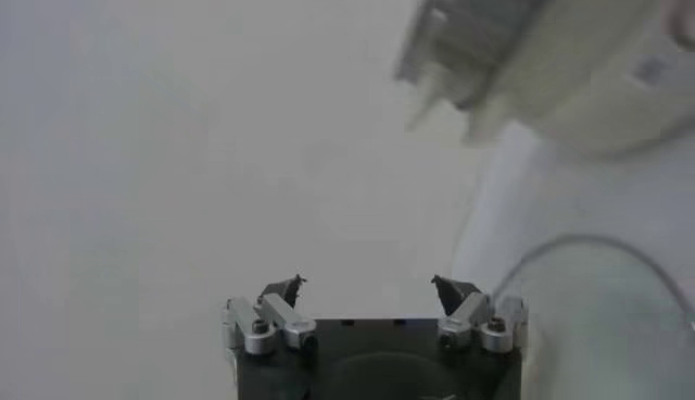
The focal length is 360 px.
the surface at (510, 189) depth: 496mm
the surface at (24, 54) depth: 586mm
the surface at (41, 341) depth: 601mm
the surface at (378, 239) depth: 639mm
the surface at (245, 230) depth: 620mm
